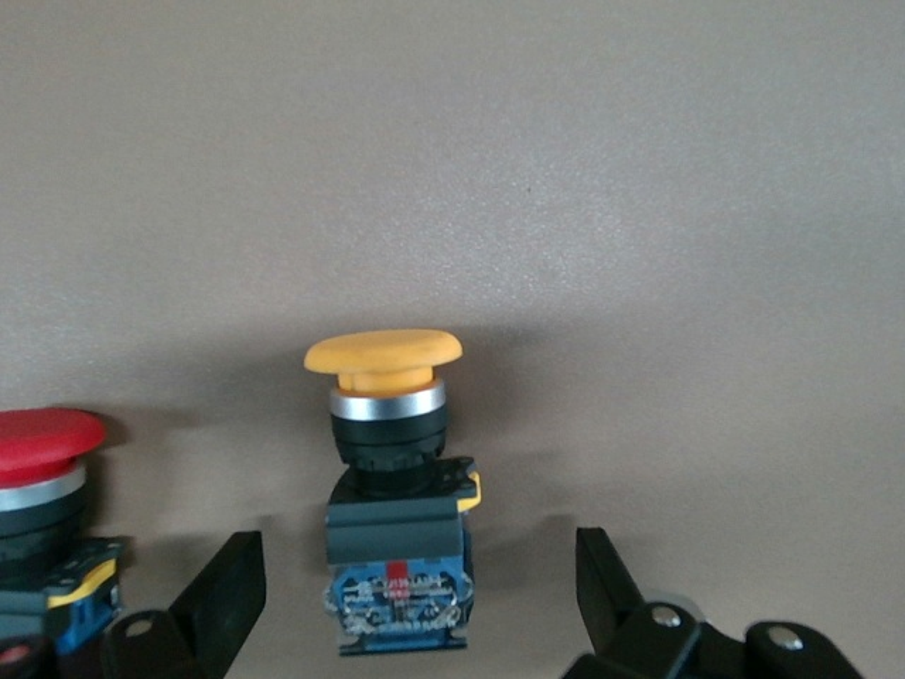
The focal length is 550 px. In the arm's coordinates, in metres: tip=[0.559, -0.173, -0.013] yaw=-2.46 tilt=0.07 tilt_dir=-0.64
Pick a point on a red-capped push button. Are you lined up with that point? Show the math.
Red-capped push button: pixel (43, 439)
Spot straight below the gripper: (419, 540)
Error right in the image ~ -0.093 m
Error up in the image ~ 0.037 m
Image right, in the arm's axes = (cos(yaw), sin(yaw)) = (cos(-2.46), sin(-2.46)) = (-0.777, -0.630)
Image up, in the arm's axes = (-sin(yaw), cos(yaw)) = (0.630, -0.777)
Move = error right * image right + error up * image up = -0.093 * (-0.777, -0.630) + 0.037 * (0.630, -0.777) = (0.096, 0.030) m
Target = tip + move = (0.559, -0.173) + (0.096, 0.030) = (0.655, -0.143) m
Distance to move = sqrt(0.096**2 + 0.030**2) = 0.101 m
Lined up (within 0.02 m)? 0.101 >= 0.02, so no
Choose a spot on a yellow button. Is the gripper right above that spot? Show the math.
Yellow button: pixel (382, 361)
Spot straight below the gripper: (419, 540)
Error right in the image ~ -0.006 m
Error up in the image ~ 0.055 m
Image right, in the arm's axes = (cos(yaw), sin(yaw)) = (cos(-2.46), sin(-2.46)) = (-0.777, -0.630)
Image up, in the arm's axes = (-sin(yaw), cos(yaw)) = (0.630, -0.777)
Move = error right * image right + error up * image up = -0.006 * (-0.777, -0.630) + 0.055 * (0.630, -0.777) = (0.039, -0.039) m
Target = tip + move = (0.559, -0.173) + (0.039, -0.039) = (0.598, -0.212) m
Distance to move = sqrt(0.039**2 + (-0.039)**2) = 0.055 m
Lined up (within 0.02 m)? 0.055 >= 0.02, so no
